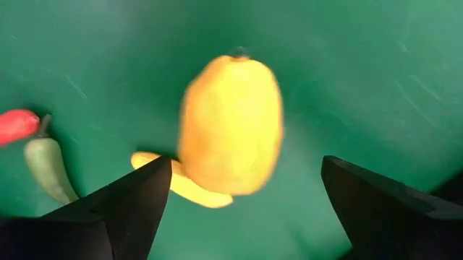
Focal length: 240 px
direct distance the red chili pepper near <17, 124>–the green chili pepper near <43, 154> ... 2.0 centimetres
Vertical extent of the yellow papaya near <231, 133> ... 3.5 centimetres
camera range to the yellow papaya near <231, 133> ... 10.5 centimetres
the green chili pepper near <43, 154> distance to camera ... 13.1 centimetres
